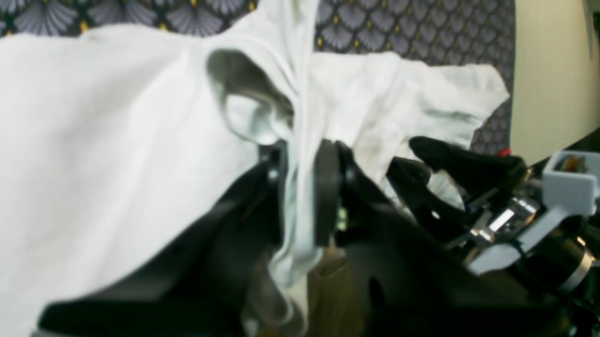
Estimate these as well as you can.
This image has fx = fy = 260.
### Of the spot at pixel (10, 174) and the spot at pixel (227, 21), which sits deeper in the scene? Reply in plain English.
It would be the spot at pixel (227, 21).

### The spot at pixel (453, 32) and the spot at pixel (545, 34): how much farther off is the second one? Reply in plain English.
It's 6.2 inches deeper.

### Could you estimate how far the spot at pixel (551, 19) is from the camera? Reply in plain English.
The spot at pixel (551, 19) sits about 18.5 inches away.

